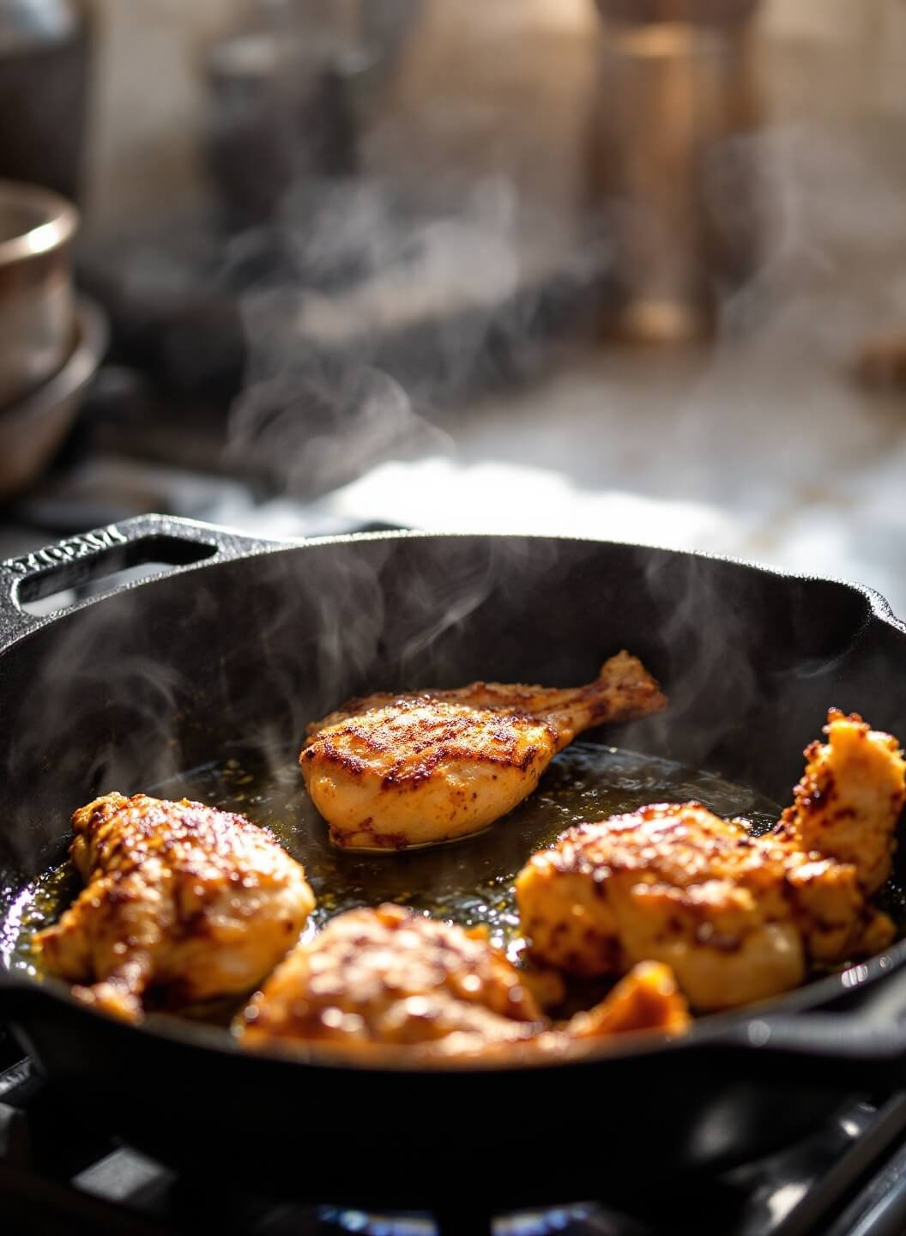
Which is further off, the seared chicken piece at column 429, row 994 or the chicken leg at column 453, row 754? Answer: The chicken leg.
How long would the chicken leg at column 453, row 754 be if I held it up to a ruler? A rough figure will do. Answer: 12 centimeters.
